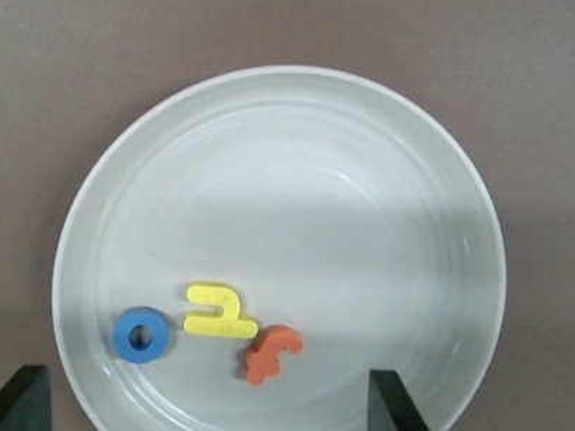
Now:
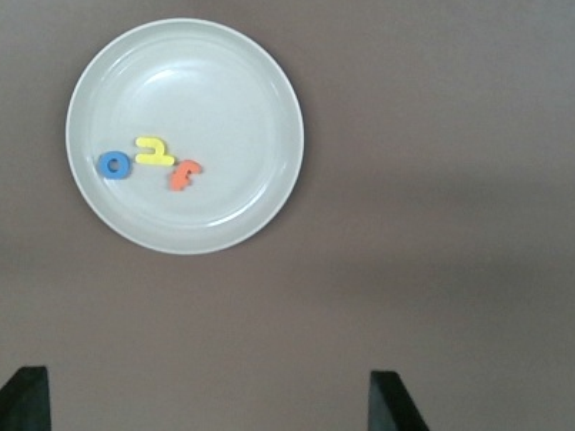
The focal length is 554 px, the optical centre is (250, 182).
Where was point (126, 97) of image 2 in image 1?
[170, 209]
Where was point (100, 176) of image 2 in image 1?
[112, 354]
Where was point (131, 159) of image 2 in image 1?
[176, 323]
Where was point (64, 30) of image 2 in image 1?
[57, 80]
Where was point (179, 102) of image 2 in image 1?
[269, 219]
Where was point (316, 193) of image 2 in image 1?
[500, 381]
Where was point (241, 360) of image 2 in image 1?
out of view
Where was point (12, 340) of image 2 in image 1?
out of view
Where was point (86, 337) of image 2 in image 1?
out of view
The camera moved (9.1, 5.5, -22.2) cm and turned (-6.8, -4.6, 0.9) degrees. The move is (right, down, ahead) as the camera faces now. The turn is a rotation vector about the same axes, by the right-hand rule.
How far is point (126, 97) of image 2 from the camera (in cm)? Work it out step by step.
Same point in image 1: (170, 209)
Lens distortion: small
Corrected for the turn = (170, 209) rotated by (6.8, 4.6, -0.9) degrees = (215, 144)
Shift in x = 215 − 126 = 89 px
Pixels from centre = 215 − 250 = -35 px
Depth = (focal length × move right − pixels from centre × move ahead) / shift = (554 × 9.1 − (-35) × (-22.2)) / 89 = (5041.4 − 777) / 89 = 4264.4 / 89 = 47.9 cm
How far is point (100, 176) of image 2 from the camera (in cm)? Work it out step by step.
Same point in image 1: (112, 354)
Lens distortion: small
Corrected for the turn = (112, 354) rotated by (6.8, 4.6, -0.9) degrees = (164, 284)
Shift in y = 284 − 176 = 108 px
Pixels from centre = 284 − 182 = 102 px
Depth = (focal length × move down − pixels from centre × move ahead) / shift = (554 × 5.5 − 102 × (-22.2)) / 108 = (3047 − (-2264.4)) / 108 = 5311.4 / 108 = 49.2 cm
